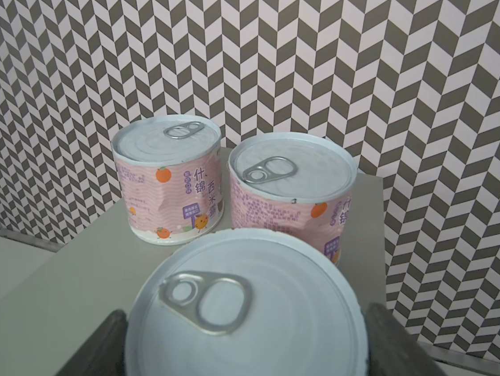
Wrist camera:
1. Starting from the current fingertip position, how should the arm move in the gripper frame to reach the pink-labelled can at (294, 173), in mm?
right 34 millimeters; up 5 millimeters; forward 85 millimeters
